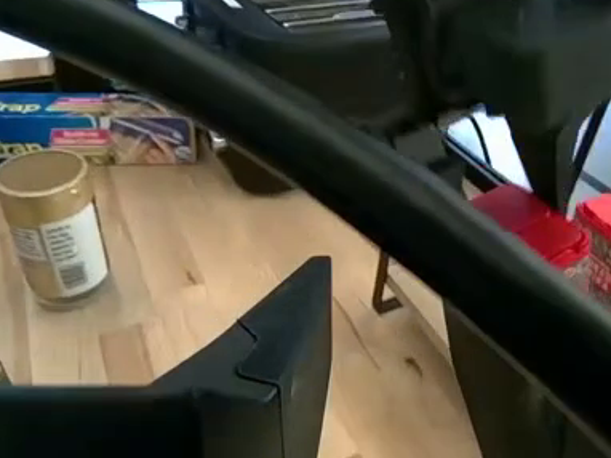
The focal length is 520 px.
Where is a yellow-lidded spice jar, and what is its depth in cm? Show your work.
Position in the image: (42, 181)
Opposite edges: (33, 152), (81, 300)
Size in the image = √((81 - 33)² + (300 - 152)²) = 156 px
True size ≈ 11.5 cm
Depth = focal length · true size / size in the image = 520 · 11.5 / 156 = 38.3 cm
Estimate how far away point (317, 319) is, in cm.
7.9
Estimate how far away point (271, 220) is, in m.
0.508
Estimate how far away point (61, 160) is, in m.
0.367
